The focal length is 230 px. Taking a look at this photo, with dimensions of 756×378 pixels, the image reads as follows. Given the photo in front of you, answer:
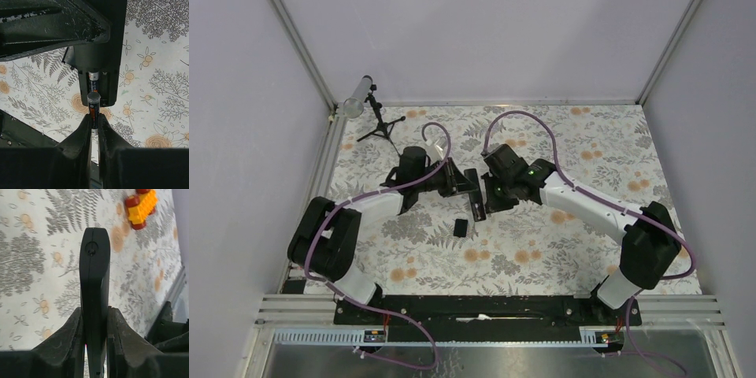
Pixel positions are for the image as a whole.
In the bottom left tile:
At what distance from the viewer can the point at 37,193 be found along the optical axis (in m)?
0.256

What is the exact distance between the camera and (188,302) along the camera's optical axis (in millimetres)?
834

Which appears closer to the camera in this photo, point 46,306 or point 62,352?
point 62,352

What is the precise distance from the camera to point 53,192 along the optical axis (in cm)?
27.6

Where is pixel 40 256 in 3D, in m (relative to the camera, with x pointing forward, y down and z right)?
(0.261, -0.031, -0.061)

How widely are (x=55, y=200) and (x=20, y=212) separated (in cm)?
5.6

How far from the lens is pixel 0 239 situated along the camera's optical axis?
22.1 cm

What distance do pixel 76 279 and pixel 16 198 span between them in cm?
12.6

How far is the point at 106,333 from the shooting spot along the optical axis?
12.9 cm

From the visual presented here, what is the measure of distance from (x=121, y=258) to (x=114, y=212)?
3.22 inches

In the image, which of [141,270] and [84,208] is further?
[141,270]

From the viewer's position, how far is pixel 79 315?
12.3 cm

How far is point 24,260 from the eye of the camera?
24.3cm

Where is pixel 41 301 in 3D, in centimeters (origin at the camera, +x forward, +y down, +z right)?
(26.4, 2.1, -6.0)

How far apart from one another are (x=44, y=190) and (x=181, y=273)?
0.602 metres

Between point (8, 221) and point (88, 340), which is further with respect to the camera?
point (8, 221)

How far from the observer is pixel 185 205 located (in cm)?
68.4
